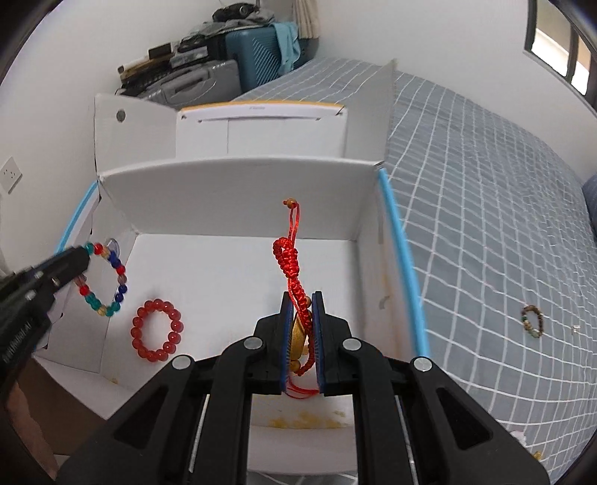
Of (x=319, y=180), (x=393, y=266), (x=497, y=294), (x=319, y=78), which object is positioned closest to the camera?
(x=393, y=266)

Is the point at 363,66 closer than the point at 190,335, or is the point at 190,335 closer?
the point at 190,335

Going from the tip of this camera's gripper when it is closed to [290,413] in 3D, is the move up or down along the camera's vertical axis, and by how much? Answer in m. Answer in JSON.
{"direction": "down", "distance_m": 0.125}

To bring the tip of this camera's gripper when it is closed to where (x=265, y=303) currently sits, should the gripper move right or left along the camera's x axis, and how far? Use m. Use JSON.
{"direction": "left", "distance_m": 0.043}

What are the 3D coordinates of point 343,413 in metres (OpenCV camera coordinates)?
(0.038, 0.164, 0.174)

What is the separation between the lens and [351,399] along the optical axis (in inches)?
7.18

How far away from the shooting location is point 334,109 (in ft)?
1.23

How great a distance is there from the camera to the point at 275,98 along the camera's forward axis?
0.62 metres

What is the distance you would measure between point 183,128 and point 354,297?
0.44 metres

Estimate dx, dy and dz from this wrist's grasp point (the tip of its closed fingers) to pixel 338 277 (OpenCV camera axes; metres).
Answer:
(0.038, 0.003, 0.131)

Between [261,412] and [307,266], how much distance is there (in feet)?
0.56

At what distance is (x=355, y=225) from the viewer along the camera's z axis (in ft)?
0.87

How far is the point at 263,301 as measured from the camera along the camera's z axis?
0.792 feet

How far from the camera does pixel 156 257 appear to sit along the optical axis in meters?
0.27

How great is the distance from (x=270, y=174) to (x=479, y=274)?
312 mm

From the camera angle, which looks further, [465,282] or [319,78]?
[319,78]

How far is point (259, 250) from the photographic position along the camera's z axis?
0.28 metres

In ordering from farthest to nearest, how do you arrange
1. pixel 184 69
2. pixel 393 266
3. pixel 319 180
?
1. pixel 184 69
2. pixel 319 180
3. pixel 393 266

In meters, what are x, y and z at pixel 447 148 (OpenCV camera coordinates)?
(0.381, -0.250, 0.485)

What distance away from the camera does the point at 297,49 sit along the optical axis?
0.75m

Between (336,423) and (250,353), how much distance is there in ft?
0.57

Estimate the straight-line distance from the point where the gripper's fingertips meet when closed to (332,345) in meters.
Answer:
0.05

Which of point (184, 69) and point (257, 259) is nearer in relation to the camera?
point (257, 259)

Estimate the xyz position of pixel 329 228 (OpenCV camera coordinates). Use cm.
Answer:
(3.0, -1.7, 27.2)

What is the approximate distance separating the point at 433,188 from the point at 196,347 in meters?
0.45

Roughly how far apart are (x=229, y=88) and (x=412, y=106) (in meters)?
0.64

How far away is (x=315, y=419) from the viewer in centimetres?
17.1
